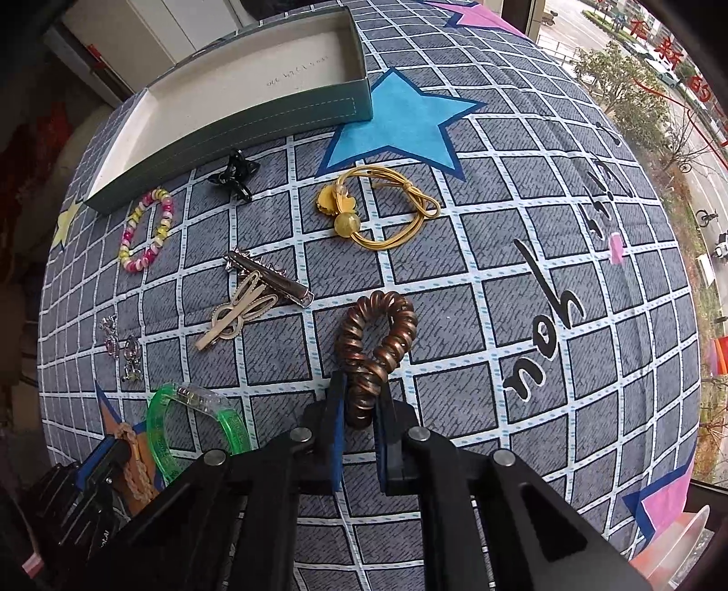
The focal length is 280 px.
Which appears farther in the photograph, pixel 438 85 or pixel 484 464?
pixel 438 85

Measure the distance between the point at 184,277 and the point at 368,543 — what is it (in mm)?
191

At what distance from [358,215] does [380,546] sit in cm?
17.9

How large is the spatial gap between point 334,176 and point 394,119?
6.2 centimetres

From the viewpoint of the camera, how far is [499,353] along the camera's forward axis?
4.72 inches

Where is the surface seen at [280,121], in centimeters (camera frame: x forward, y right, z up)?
(13.3, -4.5, 11.2)

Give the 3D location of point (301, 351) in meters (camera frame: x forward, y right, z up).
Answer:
(0.134, -0.027, -0.020)

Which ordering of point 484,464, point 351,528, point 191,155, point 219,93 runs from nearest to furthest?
point 484,464, point 351,528, point 191,155, point 219,93

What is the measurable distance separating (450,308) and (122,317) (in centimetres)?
22.5

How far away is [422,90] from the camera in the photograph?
0.156m

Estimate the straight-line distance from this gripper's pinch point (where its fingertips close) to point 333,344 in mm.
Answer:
24

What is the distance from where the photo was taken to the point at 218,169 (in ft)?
0.537

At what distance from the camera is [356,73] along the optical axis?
0.163m

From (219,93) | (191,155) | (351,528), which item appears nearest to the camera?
(351,528)

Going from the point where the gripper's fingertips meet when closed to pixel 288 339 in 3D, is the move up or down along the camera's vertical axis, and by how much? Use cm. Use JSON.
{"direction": "up", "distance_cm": 2.2}

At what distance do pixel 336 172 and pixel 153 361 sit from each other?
0.546 ft

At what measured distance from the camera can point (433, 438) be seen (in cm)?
7.5

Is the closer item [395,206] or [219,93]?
[395,206]

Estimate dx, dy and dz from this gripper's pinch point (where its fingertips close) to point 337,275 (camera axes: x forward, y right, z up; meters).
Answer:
(0.009, -0.011, 0.054)

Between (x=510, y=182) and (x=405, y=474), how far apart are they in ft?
0.519

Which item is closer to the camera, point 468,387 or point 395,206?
point 468,387

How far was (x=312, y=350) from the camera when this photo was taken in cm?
13.3

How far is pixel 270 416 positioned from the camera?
13.0cm

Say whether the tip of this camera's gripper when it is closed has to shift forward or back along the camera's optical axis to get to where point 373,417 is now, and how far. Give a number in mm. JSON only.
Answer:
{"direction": "back", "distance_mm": 29}

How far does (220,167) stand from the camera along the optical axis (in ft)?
0.534

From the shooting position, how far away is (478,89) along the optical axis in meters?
0.151

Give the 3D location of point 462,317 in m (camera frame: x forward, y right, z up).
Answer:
(0.126, 0.050, -0.003)
